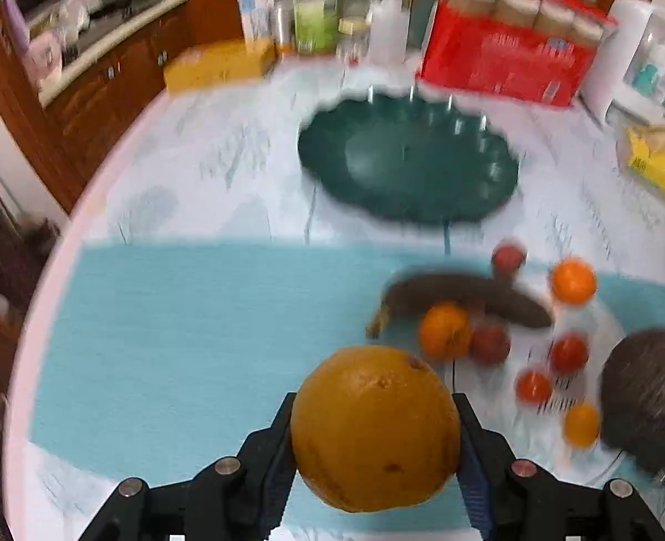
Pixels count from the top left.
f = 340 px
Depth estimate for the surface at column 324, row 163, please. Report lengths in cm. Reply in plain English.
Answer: About 33.5 centimeters from the camera.
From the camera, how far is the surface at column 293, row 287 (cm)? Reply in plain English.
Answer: 27.6 centimeters or so.
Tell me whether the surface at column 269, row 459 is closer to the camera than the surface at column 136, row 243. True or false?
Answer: True
